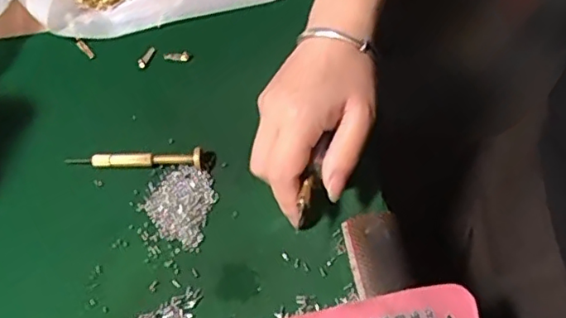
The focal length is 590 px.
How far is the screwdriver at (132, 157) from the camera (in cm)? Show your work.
Edges: (65, 160), (201, 160)
Real size parallel to the image plane ≈ 9.1 cm
Size in the image = 201 - 65 = 136 px
Distance from the camera = focal length × real size / size in the image = 590 × 9.1 / 136 = 39.5 cm
